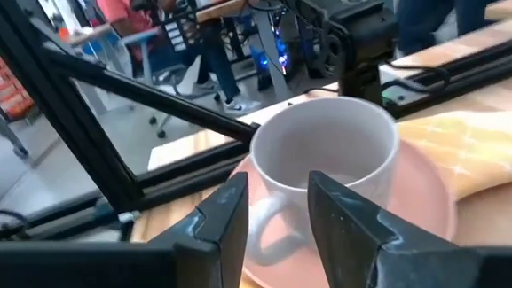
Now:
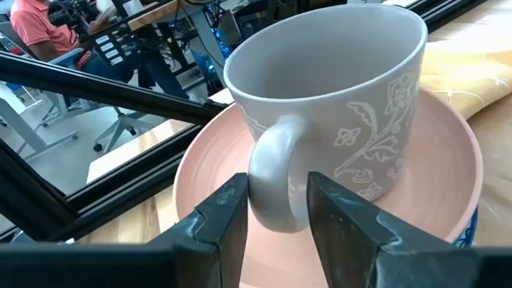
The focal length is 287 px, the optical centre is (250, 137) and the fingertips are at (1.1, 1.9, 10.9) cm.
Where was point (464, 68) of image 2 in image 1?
[484, 146]
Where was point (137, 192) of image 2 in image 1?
[191, 185]
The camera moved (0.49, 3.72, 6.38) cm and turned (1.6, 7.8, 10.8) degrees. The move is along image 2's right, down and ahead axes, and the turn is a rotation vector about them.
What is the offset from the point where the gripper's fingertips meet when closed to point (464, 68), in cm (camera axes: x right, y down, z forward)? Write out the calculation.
In image 1: (484, 146)
Lens distortion: small
Corrected for the turn = (484, 146) rotated by (-1.6, -7.8, -10.8) degrees = (424, 116)
Disparity in y = 116 - 68 = 48 px
Pixels from centre = 116 - 137 = -21 px
Depth = (focal length · move down - pixels from centre · move ahead) / disparity = (287 · 3.72 - (-21) · 6.38) / 48 = (1067.64 - (-133.98)) / 48 = 1201.62 / 48 = 25.0 cm
Right of the camera ≈ 18.9 cm
Down from the camera ≈ -6.1 cm
From the fingertips = (right, down, depth) - fingertips = (18.9, -6.1, 25.0) - (1.1, 1.9, 10.9) = (17.8, -8.0, 14.1) cm
Between the fingers? no
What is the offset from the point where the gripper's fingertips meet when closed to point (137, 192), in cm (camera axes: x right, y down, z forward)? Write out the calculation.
In image 1: (191, 185)
Lens distortion: small
Corrected for the turn = (191, 185) rotated by (-1.6, -7.8, -10.8) degrees = (160, 210)
Disparity in x = 160 - 137 = 23 px
Pixels from centre = 160 - 250 = -90 px
Depth = (focal length · move right - pixels from centre · move ahead) / disparity = (287 · 0.49 - (-90) · 6.38) / 23 = (140.63 - (-574.2)) / 23 = 714.83 / 23 = 31.1 cm
Right of the camera = (x - centre x) · depth / focal length = (137 - 250) · 31.1 / 287 = -12.2 cm
Down from the camera = (y - centre y) · depth / focal length = (192 - 137) · 31.1 / 287 = 6.0 cm
From the fingertips = (right, down, depth) - fingertips = (-12.2, 6.0, 31.1) - (1.1, 1.9, 10.9) = (-13.3, 4.1, 20.2) cm
Between the fingers? no
